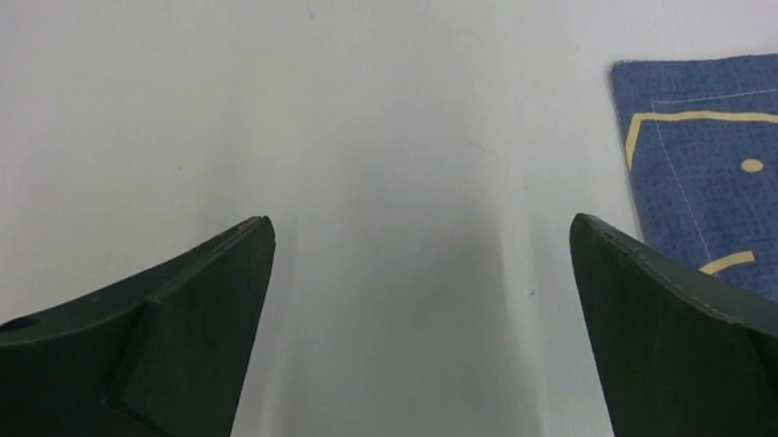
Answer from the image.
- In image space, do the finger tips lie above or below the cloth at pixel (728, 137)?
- Below.
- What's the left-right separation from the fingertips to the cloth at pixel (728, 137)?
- Right 12.1 cm.
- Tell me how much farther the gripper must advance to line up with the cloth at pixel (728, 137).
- 5.7 cm.
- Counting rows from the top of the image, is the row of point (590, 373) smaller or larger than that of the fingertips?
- Larger.
